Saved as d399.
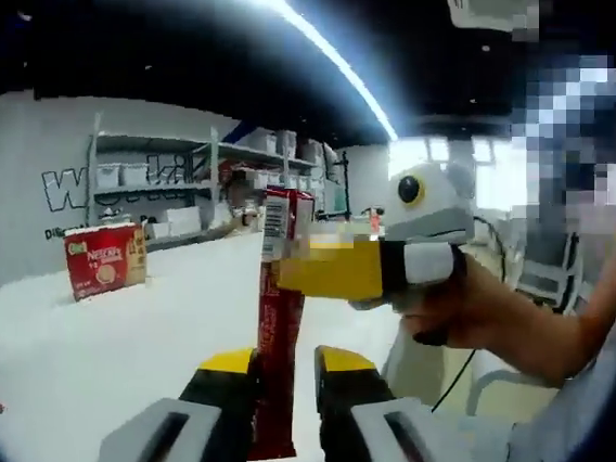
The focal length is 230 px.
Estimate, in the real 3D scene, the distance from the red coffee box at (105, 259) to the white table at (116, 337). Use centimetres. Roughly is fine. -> 30 centimetres
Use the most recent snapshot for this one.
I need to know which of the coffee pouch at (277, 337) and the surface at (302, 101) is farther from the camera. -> The surface at (302, 101)
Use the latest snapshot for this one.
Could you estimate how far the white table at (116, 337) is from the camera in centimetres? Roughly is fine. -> 24 centimetres
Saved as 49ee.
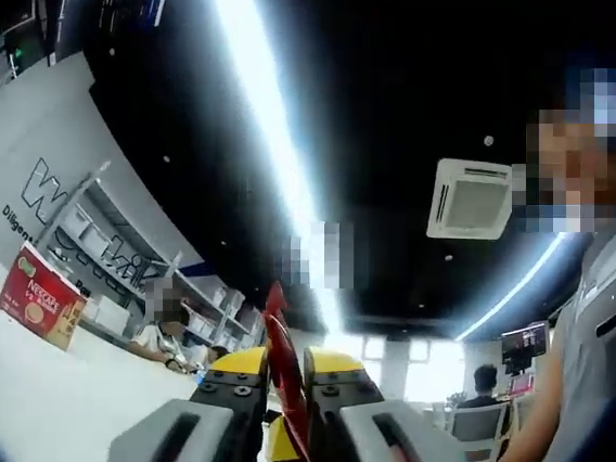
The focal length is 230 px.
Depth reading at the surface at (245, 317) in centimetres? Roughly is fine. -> 444 centimetres
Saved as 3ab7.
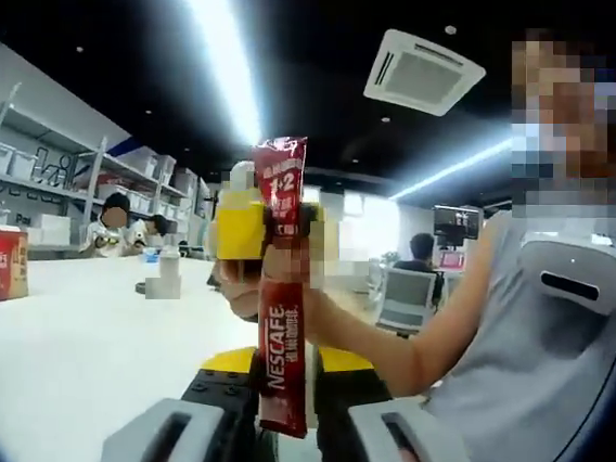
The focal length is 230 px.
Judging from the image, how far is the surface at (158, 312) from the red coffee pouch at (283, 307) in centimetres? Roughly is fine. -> 56 centimetres
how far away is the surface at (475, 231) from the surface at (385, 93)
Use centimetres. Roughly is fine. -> 190 centimetres
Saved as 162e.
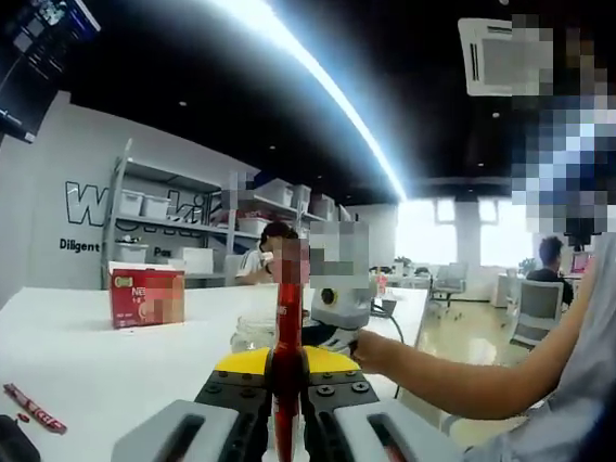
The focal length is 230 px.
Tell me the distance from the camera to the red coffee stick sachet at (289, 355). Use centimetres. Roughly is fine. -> 9 centimetres
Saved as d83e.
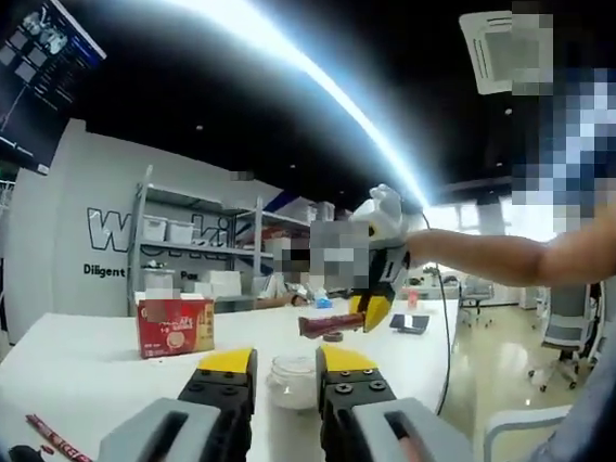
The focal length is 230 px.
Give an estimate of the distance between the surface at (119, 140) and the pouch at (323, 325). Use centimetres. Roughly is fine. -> 322 centimetres
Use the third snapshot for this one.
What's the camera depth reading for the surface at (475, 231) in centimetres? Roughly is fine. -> 228 centimetres
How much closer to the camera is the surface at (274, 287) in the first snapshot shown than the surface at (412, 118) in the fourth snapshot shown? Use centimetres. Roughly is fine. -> 244 centimetres
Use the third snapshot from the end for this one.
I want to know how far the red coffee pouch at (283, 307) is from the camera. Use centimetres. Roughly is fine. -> 9 centimetres
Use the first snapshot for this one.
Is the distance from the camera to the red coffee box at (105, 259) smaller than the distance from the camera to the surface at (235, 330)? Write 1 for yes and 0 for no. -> 0
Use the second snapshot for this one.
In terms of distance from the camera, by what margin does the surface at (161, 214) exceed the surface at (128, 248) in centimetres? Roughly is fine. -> 56 centimetres
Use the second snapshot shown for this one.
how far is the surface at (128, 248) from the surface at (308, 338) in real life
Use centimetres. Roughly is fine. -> 416 centimetres
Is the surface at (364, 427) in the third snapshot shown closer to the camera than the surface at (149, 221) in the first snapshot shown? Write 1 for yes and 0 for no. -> 1
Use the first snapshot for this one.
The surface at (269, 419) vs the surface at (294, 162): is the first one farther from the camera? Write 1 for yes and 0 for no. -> 0
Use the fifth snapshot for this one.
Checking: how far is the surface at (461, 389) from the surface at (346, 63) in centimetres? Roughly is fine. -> 311 centimetres
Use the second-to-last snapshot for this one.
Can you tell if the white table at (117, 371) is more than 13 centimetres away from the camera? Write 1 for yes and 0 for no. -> 1
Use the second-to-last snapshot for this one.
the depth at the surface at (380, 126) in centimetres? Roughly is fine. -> 281 centimetres
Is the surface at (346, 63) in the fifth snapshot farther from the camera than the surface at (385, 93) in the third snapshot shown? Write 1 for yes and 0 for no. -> 0
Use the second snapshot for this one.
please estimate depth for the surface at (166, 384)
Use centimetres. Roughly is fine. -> 67 centimetres
